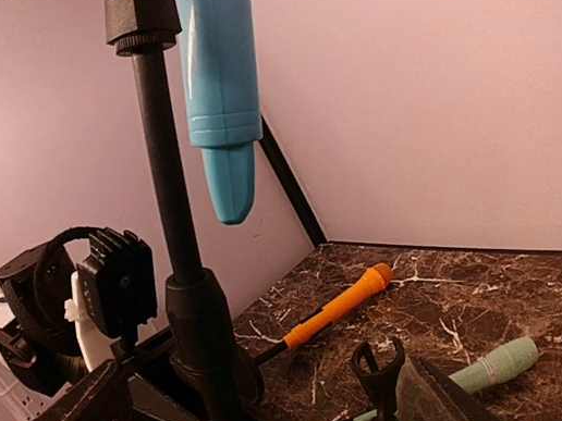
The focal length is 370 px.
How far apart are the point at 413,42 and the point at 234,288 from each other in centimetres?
67.1

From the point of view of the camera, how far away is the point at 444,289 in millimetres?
581

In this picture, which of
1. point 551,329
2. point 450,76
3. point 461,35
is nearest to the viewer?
point 551,329

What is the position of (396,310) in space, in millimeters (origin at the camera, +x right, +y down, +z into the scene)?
(198, 171, 603)

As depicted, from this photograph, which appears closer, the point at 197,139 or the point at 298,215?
the point at 197,139

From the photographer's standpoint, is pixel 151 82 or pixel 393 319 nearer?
pixel 151 82

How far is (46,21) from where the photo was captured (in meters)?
0.635

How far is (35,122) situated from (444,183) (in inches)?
32.02

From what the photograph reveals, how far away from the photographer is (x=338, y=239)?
0.992 m

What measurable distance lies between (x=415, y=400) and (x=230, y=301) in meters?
0.843

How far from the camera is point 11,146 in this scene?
1.999 feet

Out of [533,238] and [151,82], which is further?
[533,238]

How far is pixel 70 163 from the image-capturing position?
685 mm

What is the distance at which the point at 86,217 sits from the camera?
2.309 ft

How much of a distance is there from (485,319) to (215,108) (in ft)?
1.680

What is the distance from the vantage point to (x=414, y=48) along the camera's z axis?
532mm

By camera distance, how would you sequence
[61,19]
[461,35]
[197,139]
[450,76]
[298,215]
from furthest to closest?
[298,215]
[61,19]
[450,76]
[461,35]
[197,139]

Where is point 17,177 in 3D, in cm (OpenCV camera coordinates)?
(-52.7, -6.1, 61.9)

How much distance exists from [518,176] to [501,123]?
0.093 meters

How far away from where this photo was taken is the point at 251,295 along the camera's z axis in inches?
36.42

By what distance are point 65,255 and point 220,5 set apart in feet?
0.652

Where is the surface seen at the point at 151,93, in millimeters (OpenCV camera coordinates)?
(-42, -38, 112)

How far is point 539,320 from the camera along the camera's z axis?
1.352 ft
